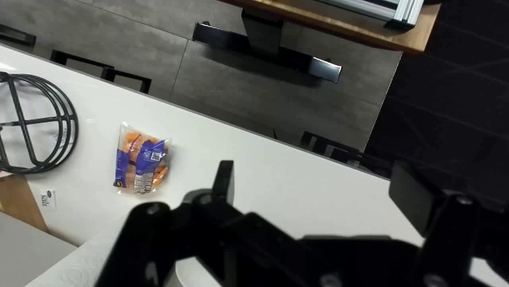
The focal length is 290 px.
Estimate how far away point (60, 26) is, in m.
1.37
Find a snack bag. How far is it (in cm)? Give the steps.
Location: (142, 170)
Edge pixels: (139, 194), (145, 134)
Span in pixels = √((145 - 139)² + (194 - 134)²) = 60 px
Physical span ≈ 9.7 cm
Distance = focal length · physical span / span in pixels = 290 · 9.7 / 60 = 46.9 cm
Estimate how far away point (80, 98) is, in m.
0.49
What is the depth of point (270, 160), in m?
0.49
